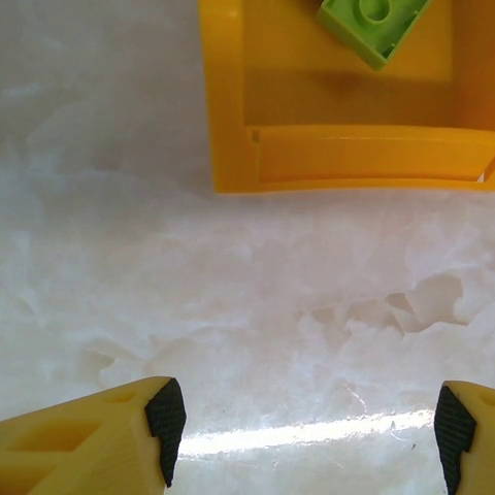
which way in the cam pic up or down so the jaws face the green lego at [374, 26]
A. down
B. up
B
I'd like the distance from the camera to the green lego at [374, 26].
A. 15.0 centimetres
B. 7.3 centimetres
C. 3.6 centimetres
A
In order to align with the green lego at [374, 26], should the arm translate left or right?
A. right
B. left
A
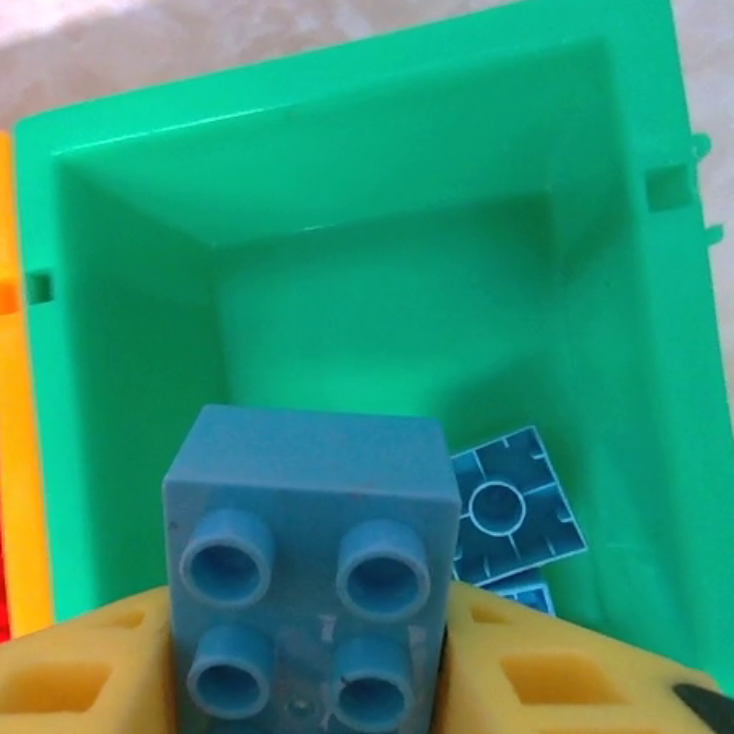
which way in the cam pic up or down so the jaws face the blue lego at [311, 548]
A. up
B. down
A
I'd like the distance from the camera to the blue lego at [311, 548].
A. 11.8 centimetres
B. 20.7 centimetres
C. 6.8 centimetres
C
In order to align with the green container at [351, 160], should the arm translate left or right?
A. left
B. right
B
